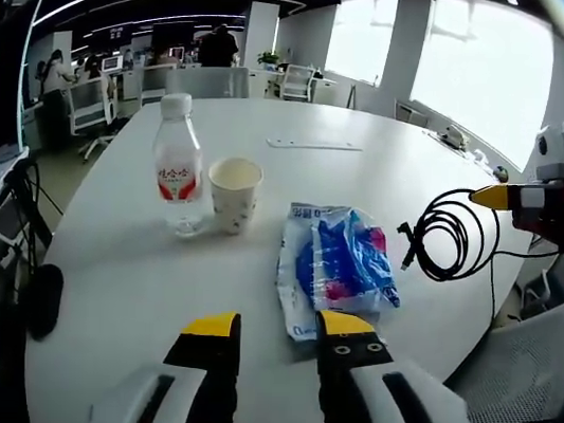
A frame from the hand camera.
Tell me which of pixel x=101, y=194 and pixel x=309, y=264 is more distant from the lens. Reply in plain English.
It would be pixel x=101, y=194.
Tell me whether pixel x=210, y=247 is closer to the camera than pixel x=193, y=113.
Yep
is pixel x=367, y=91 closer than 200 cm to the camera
Nope
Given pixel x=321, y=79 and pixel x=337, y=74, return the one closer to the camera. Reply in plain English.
Closer: pixel x=321, y=79
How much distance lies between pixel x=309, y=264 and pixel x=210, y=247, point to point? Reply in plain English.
About 12.4 cm, straight-line.
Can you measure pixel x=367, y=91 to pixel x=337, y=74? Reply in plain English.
About 92.8 cm, straight-line.
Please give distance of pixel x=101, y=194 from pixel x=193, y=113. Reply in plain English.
The distance is about 51.0 cm.
